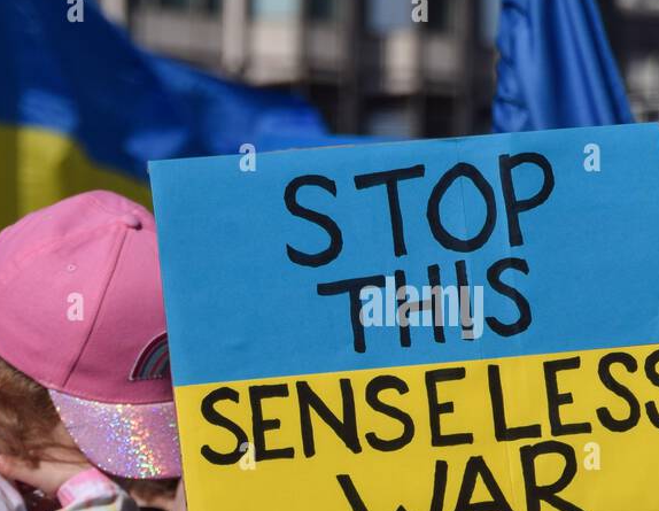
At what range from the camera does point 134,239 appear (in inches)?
118

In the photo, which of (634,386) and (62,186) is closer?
(634,386)

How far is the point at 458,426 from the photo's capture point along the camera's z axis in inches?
103

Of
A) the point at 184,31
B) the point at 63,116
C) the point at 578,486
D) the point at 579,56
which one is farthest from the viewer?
the point at 184,31

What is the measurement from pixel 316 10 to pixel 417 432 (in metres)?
37.5

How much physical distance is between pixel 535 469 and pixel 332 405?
26cm

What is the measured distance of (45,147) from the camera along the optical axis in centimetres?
647

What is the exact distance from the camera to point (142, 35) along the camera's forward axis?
39098 mm

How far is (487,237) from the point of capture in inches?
106

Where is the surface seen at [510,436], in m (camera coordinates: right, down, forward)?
(0.22, 0.22, 2.63)

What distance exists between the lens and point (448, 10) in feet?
131

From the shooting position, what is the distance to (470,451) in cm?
261

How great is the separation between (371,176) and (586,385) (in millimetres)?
370

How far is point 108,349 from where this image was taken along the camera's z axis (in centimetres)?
292

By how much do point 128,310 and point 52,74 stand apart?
12.2 ft

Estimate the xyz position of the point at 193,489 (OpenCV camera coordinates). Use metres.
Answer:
(-0.16, 0.27, 2.54)

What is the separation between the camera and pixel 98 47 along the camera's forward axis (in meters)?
6.78

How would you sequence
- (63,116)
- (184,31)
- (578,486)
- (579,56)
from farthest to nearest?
(184,31) → (63,116) → (579,56) → (578,486)

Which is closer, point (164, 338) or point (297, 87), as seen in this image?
point (164, 338)

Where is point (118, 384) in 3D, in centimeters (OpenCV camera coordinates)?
(-28, 17, 294)

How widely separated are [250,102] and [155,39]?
1254 inches

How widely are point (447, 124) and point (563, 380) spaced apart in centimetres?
3727

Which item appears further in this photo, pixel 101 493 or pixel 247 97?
pixel 247 97
